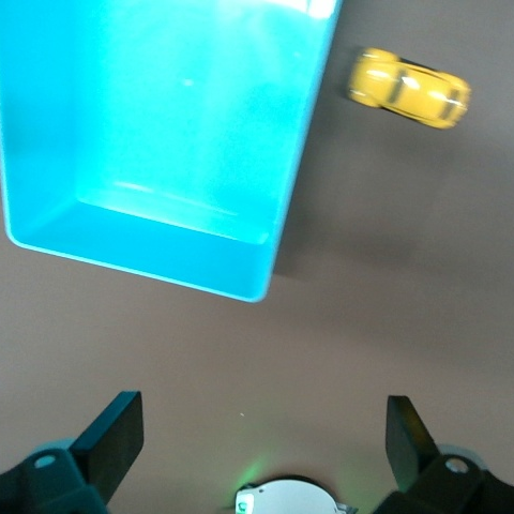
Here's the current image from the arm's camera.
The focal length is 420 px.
A puck slides from the bin at <149, 231> horizontally toward the right border of the image. Will it go over the image's central vertical line?
Answer: yes
If the gripper swept sideways toward the car, which of its sides, right or left, would the gripper reach last, as seen from the camera?
Answer: right
